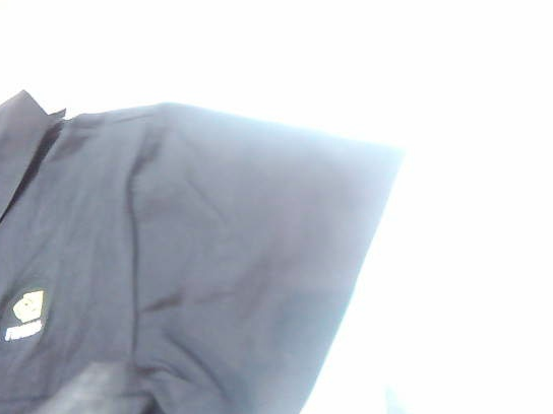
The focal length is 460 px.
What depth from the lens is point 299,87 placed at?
0.300 meters

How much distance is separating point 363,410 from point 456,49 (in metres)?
0.192

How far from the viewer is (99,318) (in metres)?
0.301

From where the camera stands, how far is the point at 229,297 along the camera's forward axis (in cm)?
26.3

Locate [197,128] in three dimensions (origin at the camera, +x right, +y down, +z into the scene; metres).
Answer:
(-0.056, -0.056, 0.331)

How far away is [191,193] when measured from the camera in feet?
1.019

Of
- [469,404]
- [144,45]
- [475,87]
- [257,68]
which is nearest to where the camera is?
[469,404]

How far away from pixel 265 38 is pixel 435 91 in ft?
0.466

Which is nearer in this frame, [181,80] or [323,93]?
[323,93]

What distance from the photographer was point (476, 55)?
0.799 ft

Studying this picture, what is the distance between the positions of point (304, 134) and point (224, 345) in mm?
131

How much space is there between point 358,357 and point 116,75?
32.9cm

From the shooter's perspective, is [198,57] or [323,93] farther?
[198,57]

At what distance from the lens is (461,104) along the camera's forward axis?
0.237 meters

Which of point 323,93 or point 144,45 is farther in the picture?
point 144,45

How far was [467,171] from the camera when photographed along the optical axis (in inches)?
8.71

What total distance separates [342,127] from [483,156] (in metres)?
0.082

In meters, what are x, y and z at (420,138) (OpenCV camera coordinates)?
(0.076, -0.036, 0.241)

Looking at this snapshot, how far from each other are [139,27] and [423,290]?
35.4cm

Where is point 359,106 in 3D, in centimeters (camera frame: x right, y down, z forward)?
(4.9, -5.9, 26.9)

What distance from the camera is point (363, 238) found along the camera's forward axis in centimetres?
23.6

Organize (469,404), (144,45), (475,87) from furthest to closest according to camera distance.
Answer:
(144,45) → (475,87) → (469,404)

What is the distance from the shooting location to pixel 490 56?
0.239 m
